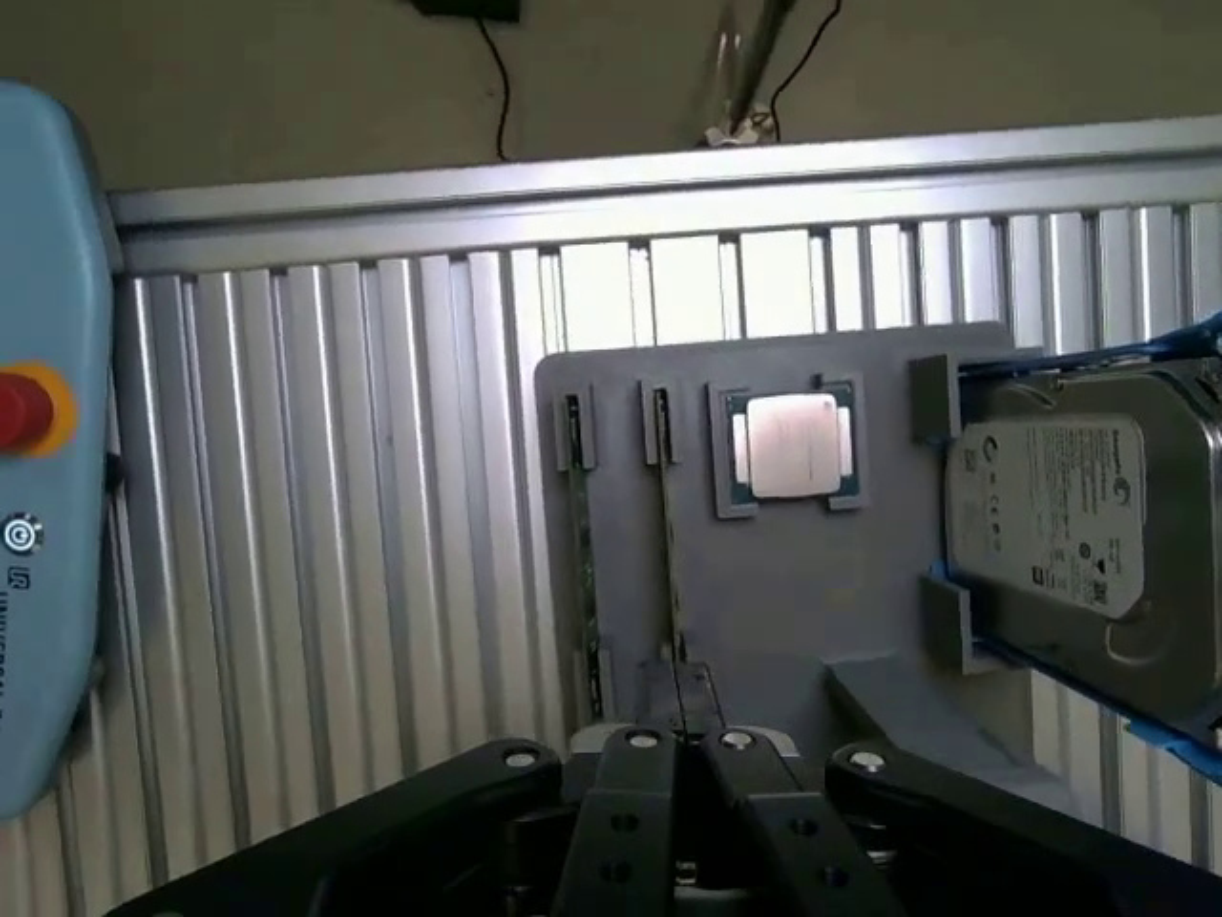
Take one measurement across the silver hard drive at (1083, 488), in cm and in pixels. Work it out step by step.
Actual size ≈ 9.8 cm
Opposite edges: (1083, 371), (1083, 684)
Size in pixels = 684 - 371 = 313 px
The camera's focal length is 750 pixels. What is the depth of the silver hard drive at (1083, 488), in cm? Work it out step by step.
Distance = focal length · actual size / size in pixels = 750 · 9.8 / 313 = 23.5 cm
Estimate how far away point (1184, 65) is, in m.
1.19
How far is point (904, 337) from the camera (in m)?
0.32
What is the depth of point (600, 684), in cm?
31.4
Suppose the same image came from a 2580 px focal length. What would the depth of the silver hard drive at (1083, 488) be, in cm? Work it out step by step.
Distance = focal length · actual size / size in pixels = 2580 · 9.8 / 313 = 80.8 cm
